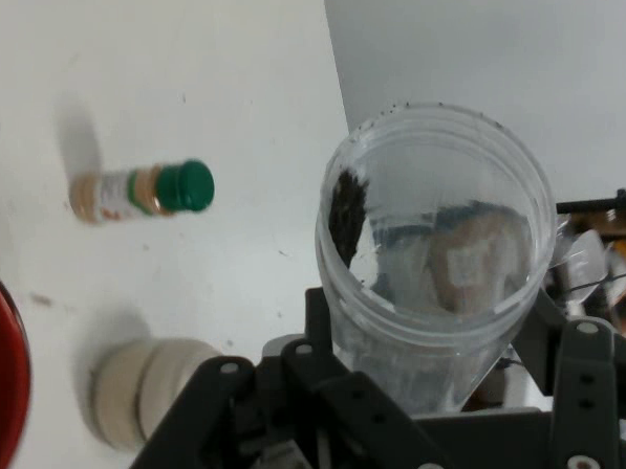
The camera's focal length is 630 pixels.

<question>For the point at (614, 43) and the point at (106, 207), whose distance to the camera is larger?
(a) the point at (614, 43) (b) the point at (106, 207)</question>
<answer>(a)</answer>
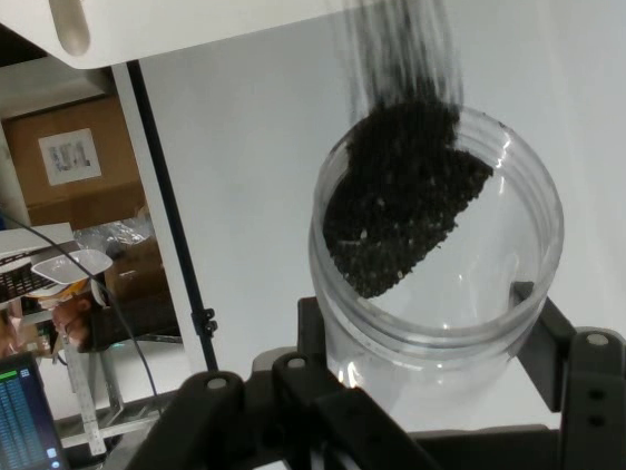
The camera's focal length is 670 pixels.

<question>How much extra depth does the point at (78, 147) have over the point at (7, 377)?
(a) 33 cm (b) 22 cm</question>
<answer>(a)</answer>
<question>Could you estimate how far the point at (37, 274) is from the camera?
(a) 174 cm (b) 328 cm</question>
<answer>(a)</answer>
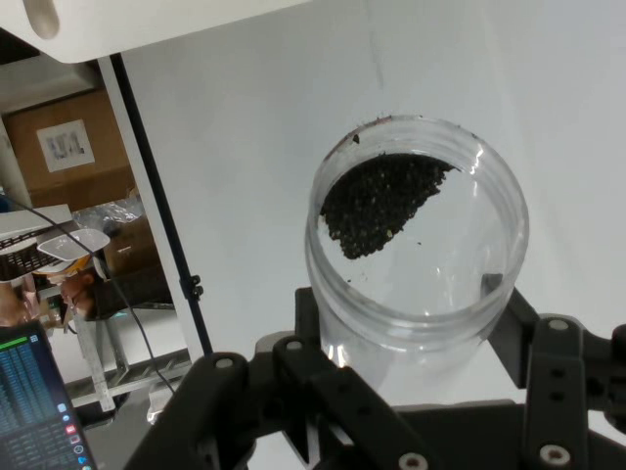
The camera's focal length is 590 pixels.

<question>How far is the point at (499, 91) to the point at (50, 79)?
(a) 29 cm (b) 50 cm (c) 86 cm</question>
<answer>(c)</answer>
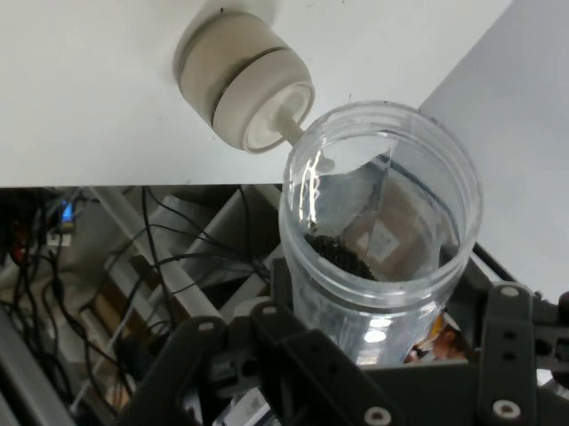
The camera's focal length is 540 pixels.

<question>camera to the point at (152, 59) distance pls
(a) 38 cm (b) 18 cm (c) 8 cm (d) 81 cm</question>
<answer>(a)</answer>
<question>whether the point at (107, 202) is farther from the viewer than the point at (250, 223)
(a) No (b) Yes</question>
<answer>(a)</answer>
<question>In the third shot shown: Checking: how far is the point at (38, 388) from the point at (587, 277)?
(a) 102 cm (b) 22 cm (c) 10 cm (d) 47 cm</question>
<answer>(a)</answer>
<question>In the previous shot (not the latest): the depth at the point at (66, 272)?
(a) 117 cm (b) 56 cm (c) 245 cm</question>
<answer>(c)</answer>
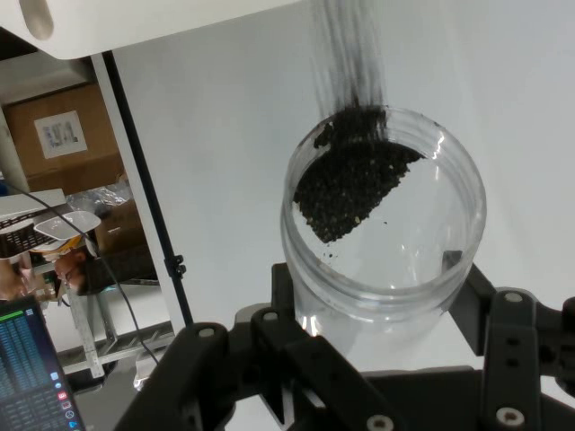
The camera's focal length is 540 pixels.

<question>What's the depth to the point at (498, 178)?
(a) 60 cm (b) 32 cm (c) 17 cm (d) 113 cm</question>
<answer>(d)</answer>
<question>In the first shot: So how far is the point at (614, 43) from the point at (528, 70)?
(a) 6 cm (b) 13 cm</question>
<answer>(b)</answer>
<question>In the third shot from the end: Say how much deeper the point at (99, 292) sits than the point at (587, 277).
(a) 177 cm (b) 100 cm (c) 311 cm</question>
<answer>(b)</answer>
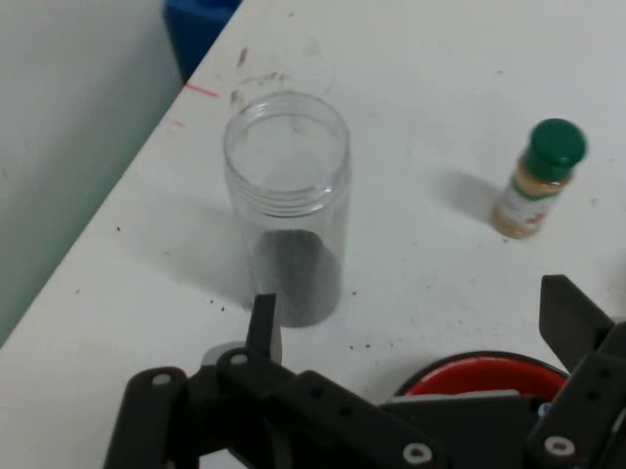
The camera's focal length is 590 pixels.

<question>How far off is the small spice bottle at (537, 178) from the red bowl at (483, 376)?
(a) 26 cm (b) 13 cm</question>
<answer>(b)</answer>
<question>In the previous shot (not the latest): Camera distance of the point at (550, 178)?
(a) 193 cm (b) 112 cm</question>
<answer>(b)</answer>
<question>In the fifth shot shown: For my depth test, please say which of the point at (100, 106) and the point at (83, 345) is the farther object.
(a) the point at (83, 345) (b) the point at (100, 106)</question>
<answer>(a)</answer>
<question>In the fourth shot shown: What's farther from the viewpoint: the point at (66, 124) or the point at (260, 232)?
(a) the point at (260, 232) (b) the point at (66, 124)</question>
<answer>(a)</answer>
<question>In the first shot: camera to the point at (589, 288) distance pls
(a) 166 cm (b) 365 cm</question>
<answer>(a)</answer>
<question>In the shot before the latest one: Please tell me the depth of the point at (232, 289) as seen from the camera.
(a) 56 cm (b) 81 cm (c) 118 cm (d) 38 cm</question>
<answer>(c)</answer>
